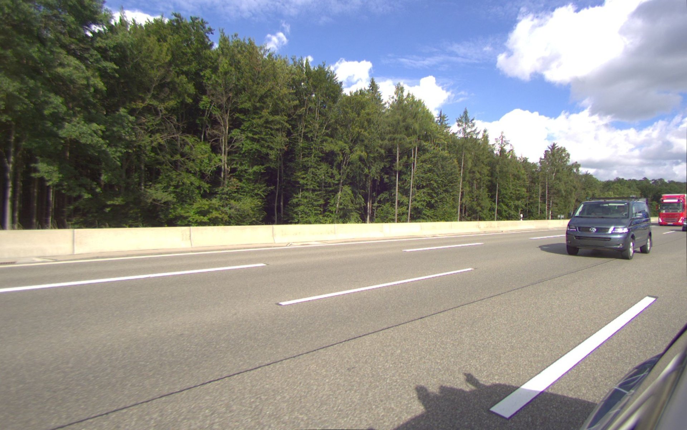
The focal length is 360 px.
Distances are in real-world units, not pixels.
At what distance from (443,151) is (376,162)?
47.4 feet

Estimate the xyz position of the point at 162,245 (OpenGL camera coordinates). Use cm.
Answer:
(-625, -118, -1262)

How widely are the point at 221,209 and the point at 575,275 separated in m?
33.4

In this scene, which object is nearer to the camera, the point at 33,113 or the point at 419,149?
the point at 33,113

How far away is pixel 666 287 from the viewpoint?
7.12 m

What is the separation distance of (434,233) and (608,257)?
36.6ft

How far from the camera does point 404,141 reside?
60.9 meters

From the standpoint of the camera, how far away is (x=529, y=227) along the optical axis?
105ft

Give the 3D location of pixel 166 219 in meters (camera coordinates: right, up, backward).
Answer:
(-16.30, -0.75, -33.64)

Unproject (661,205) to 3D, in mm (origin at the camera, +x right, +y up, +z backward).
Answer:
(42554, 658, -46895)

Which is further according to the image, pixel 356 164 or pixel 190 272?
pixel 356 164

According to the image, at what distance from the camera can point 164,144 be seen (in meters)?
35.1

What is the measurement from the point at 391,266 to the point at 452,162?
61061mm

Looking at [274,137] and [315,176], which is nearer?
[274,137]

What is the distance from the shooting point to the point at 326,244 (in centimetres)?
1529

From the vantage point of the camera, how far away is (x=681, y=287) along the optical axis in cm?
721

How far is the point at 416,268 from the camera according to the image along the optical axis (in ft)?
30.2

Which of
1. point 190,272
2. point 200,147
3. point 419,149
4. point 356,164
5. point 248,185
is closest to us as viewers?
point 190,272

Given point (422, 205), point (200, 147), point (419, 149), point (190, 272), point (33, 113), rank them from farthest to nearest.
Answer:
point (419, 149), point (422, 205), point (200, 147), point (33, 113), point (190, 272)

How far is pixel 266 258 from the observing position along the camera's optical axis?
10998mm

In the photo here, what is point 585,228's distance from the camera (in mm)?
12381

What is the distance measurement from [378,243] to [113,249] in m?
10.4

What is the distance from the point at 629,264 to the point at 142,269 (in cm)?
1322
